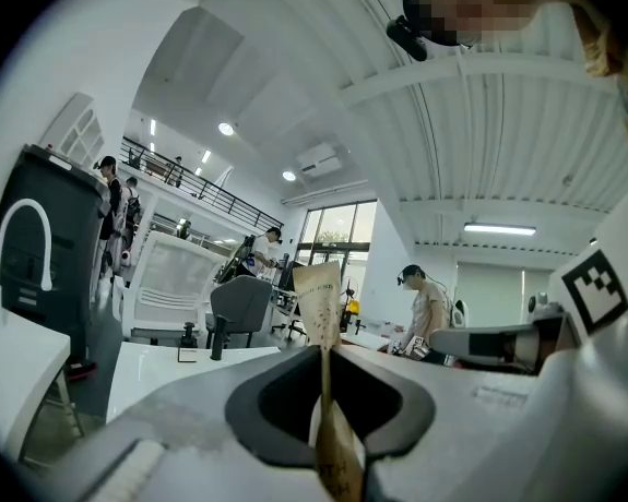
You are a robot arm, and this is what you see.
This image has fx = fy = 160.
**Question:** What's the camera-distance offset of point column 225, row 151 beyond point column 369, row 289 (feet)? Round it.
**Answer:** About 3 feet.

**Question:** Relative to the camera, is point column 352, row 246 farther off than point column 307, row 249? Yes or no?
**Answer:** No.

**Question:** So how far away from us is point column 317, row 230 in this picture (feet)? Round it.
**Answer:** About 21 feet.

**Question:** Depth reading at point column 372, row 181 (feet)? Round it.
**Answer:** About 6 feet.

